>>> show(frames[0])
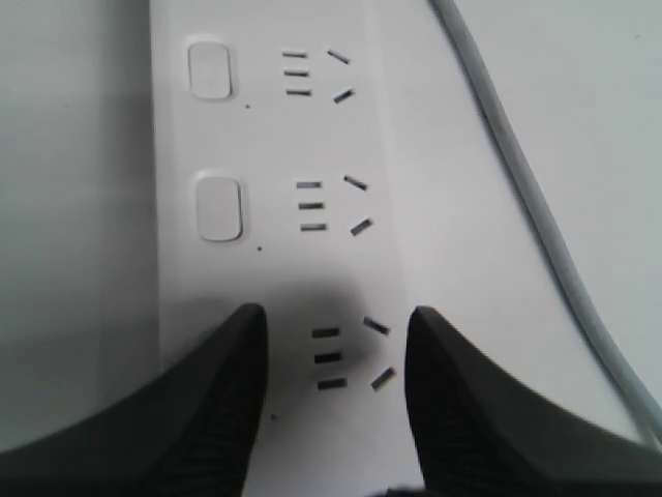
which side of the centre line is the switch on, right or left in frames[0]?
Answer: left
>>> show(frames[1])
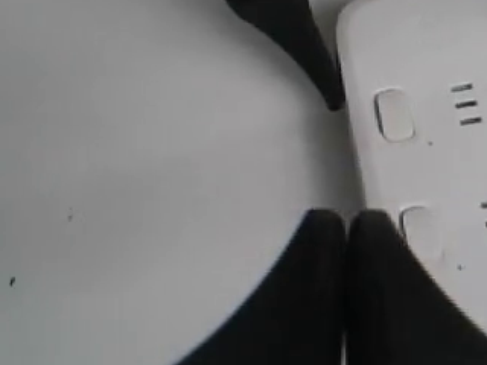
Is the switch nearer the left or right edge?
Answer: right
